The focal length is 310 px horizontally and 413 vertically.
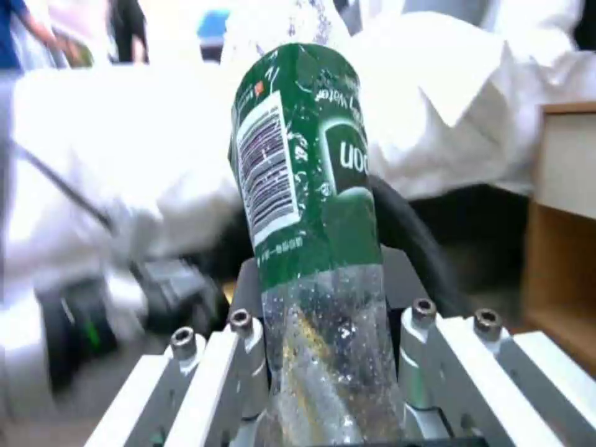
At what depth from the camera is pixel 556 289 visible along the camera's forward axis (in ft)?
2.347

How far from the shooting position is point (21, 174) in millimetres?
495

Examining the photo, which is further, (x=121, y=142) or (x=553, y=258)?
(x=553, y=258)

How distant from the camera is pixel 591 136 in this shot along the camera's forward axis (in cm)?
55.1

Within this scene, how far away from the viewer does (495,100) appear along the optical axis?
55.2cm

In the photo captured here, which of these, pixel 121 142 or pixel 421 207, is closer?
pixel 121 142

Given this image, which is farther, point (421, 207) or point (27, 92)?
point (421, 207)

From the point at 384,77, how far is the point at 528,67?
0.391m

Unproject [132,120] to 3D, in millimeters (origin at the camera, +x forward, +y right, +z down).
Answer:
(531, -287, -131)

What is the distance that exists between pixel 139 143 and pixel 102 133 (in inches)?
2.42

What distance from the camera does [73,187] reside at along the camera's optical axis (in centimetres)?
51.5

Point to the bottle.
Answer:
(311, 205)

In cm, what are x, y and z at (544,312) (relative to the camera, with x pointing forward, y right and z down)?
(71.7, 58.6, 16.4)

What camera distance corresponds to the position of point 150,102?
53.8cm

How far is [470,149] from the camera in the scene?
629 mm

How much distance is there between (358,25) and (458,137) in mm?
1143

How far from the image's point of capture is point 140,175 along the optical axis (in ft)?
1.748

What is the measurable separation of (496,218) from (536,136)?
18.7 cm
